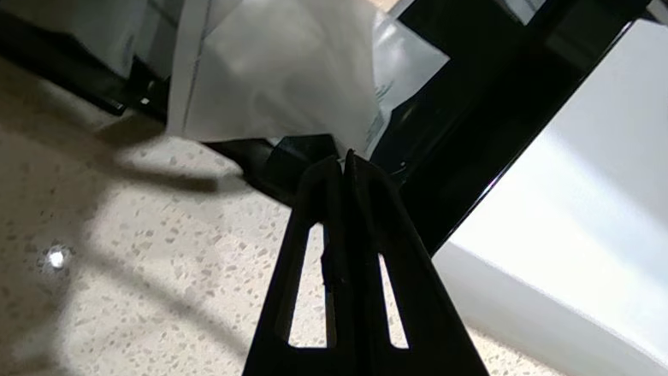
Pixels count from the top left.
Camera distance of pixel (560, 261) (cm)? About 50.0 cm.
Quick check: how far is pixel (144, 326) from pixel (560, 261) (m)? Around 0.377 m, point to point.
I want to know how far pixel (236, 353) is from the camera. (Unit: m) Looks like 0.277 m.
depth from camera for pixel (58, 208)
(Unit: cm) 21.7 cm, roughly.
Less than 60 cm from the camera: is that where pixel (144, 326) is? yes
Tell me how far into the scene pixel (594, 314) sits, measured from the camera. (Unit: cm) Somewhere near 53.1 cm.
